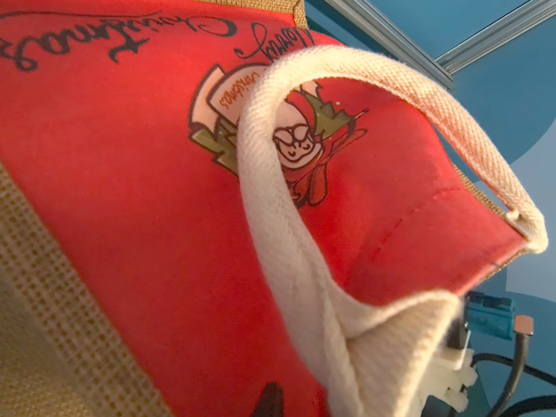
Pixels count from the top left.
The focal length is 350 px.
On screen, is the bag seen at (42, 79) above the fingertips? yes
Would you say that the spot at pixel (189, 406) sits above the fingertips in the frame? no
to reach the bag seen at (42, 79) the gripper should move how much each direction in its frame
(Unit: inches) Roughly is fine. 4 inches left, 2 inches up and 2 inches forward
